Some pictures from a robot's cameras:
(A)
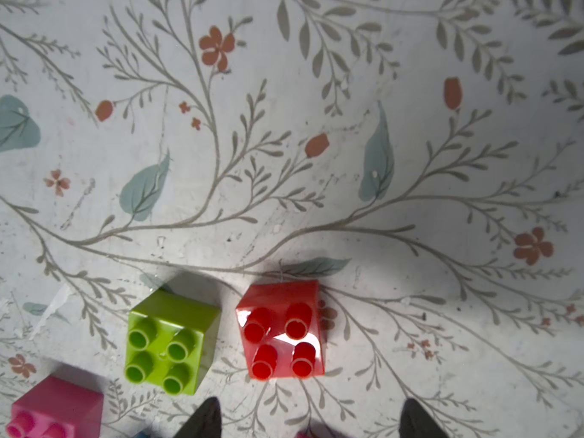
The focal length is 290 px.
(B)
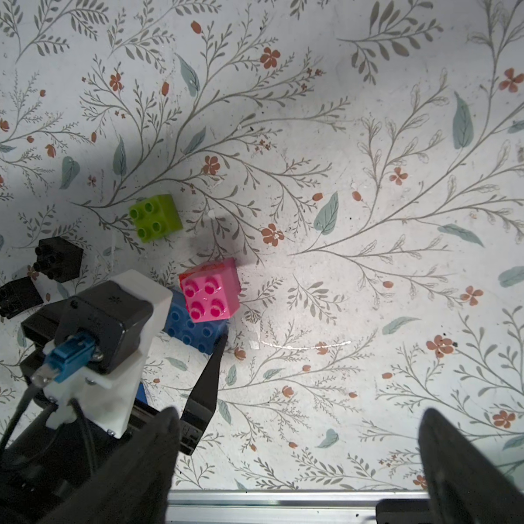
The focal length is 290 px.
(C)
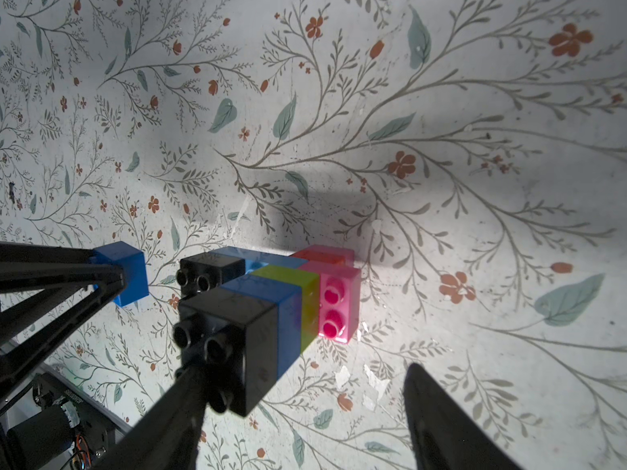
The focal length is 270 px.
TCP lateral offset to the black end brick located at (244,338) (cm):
left by 2
